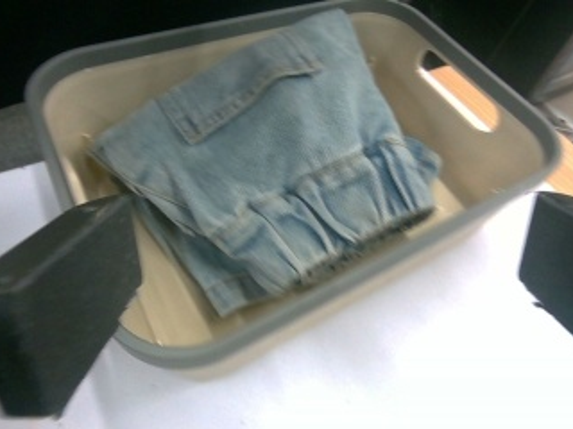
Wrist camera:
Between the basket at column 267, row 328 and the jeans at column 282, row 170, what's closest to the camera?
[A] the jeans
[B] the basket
[B] the basket

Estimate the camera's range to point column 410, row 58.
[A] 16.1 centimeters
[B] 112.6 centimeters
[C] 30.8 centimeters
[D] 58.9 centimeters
[C] 30.8 centimeters

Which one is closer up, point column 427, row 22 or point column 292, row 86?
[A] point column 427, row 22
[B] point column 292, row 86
[B] point column 292, row 86

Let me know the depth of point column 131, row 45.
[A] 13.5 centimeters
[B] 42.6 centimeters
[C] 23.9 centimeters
[C] 23.9 centimeters

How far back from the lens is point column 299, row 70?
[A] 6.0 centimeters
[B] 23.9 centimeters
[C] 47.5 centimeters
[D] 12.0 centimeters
[B] 23.9 centimeters

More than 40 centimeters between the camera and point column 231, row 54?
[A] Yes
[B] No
[B] No

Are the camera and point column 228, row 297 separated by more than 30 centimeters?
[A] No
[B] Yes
[A] No

